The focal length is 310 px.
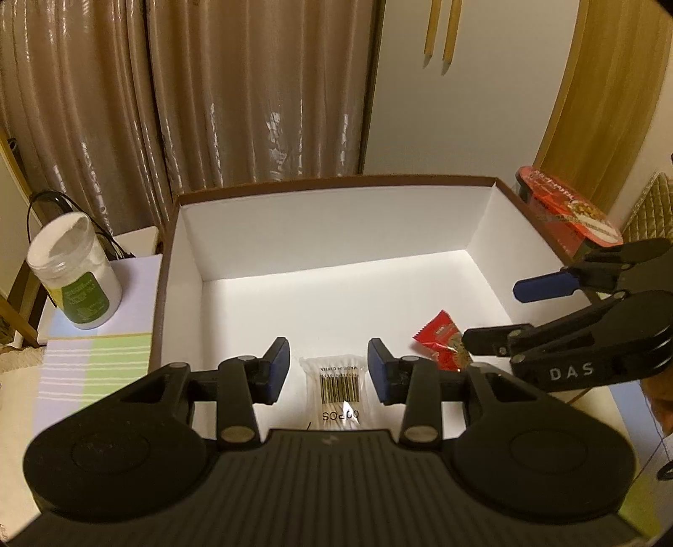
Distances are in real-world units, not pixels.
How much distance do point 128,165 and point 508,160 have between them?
1.280 meters

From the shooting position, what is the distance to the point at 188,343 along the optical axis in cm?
21.9

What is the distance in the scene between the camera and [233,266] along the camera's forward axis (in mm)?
319

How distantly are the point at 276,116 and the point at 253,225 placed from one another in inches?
38.35

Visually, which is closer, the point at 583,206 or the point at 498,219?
the point at 498,219

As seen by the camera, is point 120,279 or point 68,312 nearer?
point 68,312

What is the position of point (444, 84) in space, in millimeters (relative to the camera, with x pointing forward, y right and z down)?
(660, 289, -468)

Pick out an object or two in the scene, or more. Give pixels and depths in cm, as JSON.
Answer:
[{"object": "curtain", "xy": [189, 93], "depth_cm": 93.5}, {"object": "box", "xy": [328, 236], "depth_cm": 32.0}]

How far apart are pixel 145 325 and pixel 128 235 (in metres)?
0.745

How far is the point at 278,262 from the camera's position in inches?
13.01

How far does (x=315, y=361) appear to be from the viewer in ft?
0.872

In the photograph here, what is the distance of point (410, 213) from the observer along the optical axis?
32.3cm

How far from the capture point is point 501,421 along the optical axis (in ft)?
0.191

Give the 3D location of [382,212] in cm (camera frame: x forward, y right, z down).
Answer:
(31.4, 5.2, -5.7)

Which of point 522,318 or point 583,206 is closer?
point 522,318

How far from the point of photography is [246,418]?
2.63 inches

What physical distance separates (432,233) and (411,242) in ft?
0.093

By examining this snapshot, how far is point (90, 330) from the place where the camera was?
0.264 metres
